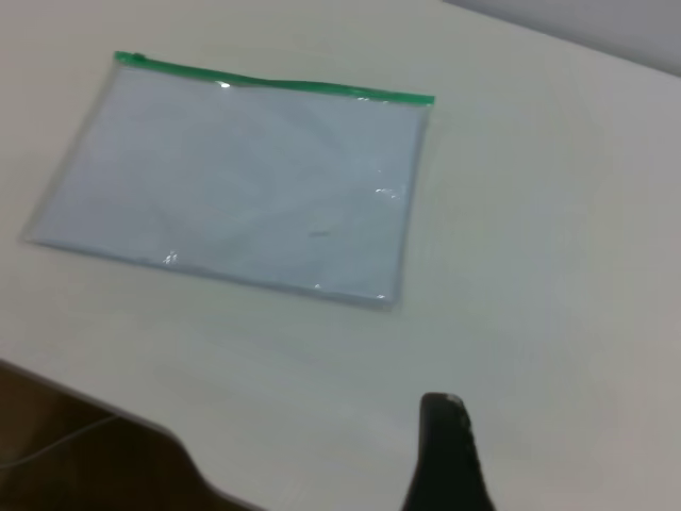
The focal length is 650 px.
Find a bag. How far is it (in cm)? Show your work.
Pixel: (234, 180)
Endpoints: (74, 143), (410, 203)
Size in pixels = sqrt((410 - 74)**2 + (203 - 143)**2) = 341 px
Actual size ~ 31.3 cm
Distance = focal length * actual size / size in pixels = 650 * 31.3 / 341 = 59.7 cm
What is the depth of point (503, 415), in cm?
49.0
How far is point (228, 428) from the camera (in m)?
0.468
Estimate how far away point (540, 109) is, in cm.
66.7
